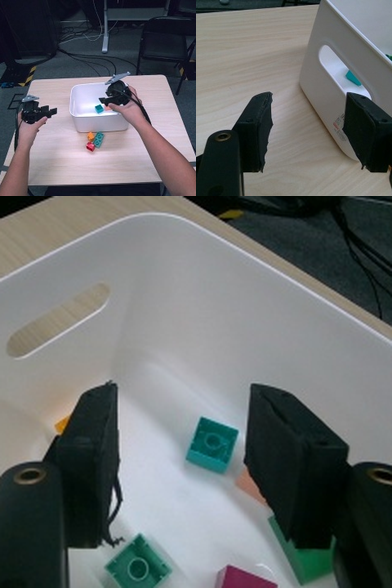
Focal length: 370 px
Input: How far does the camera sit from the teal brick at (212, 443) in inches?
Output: 11.8 inches
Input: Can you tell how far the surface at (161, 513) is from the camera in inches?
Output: 10.8 inches
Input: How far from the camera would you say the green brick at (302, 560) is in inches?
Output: 10.2 inches
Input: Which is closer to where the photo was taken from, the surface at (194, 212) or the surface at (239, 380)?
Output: The surface at (239, 380)
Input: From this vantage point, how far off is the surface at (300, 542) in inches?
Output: 3.1 inches
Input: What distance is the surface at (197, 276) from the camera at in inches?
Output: 10.1 inches
